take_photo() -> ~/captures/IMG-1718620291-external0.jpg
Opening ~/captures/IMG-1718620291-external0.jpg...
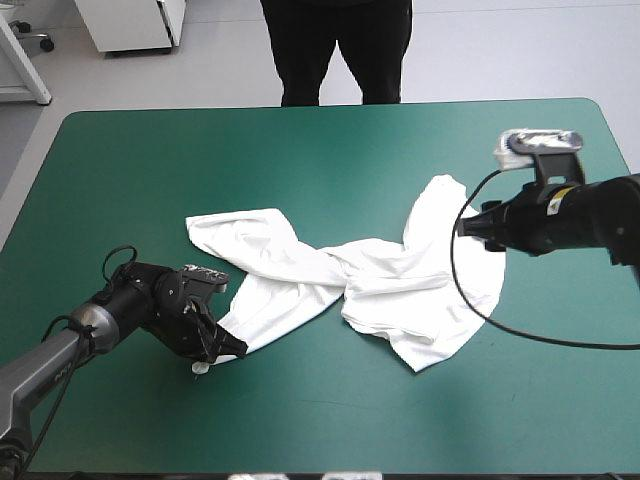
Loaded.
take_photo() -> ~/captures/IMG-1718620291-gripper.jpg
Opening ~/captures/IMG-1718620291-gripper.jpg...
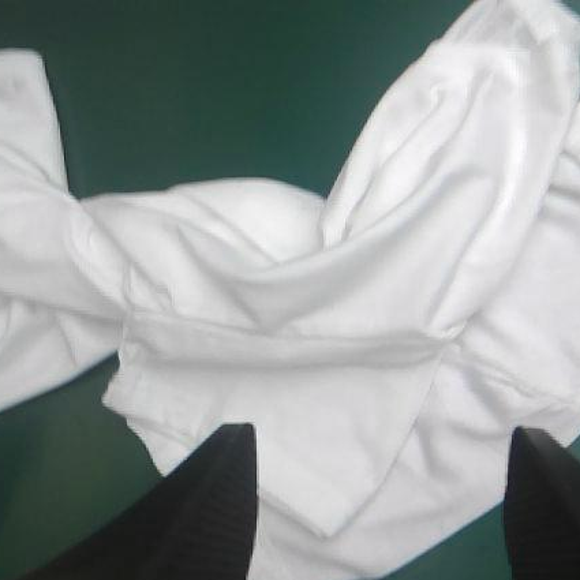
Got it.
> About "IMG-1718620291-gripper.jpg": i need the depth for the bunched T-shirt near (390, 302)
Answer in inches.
15.1
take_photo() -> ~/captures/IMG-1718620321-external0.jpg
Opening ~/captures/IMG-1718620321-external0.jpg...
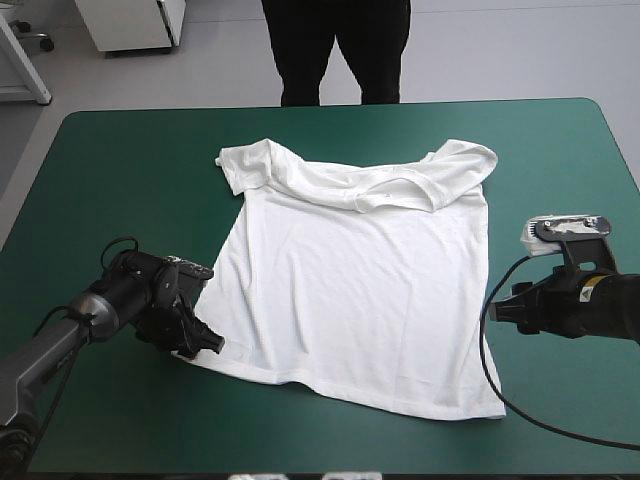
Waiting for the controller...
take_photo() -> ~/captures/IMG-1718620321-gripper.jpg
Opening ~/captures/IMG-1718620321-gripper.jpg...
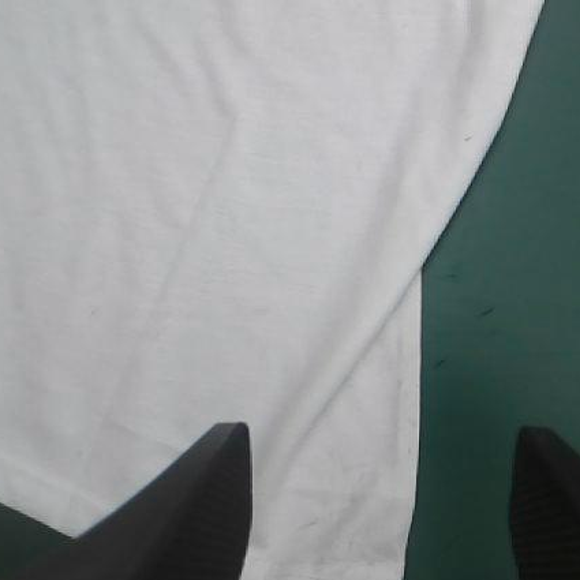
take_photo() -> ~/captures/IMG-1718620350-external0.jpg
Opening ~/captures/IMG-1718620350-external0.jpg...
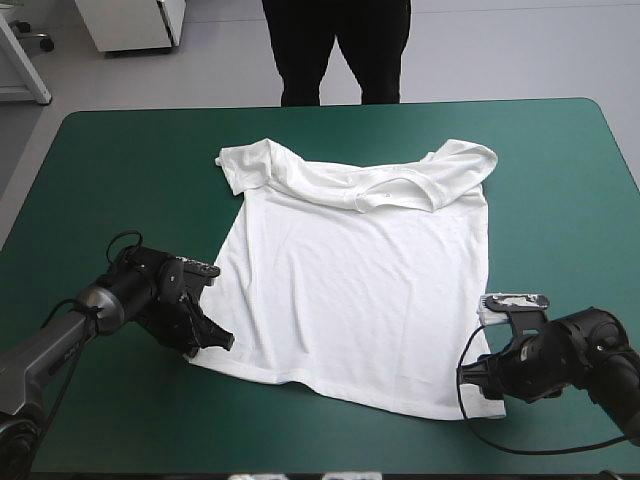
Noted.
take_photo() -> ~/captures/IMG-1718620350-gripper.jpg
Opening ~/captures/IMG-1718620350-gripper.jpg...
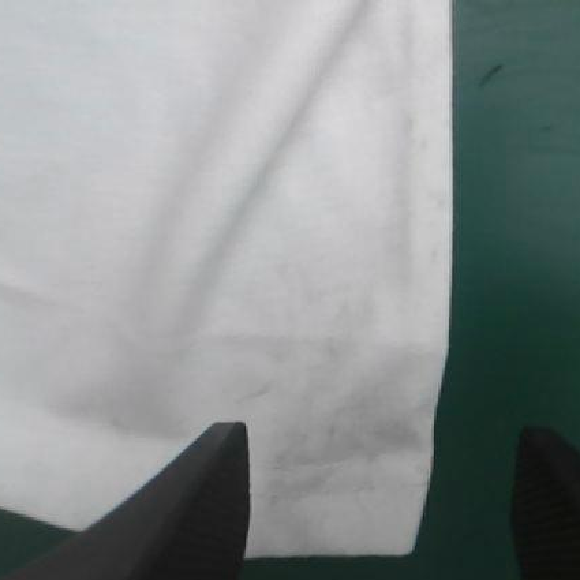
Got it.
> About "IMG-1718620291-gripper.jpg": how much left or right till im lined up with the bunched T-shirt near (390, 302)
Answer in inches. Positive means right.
+0.3
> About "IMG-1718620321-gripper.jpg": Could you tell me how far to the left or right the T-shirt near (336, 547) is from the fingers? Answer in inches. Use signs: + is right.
-0.7
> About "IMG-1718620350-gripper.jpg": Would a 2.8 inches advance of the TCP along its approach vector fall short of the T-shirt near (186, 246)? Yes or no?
No
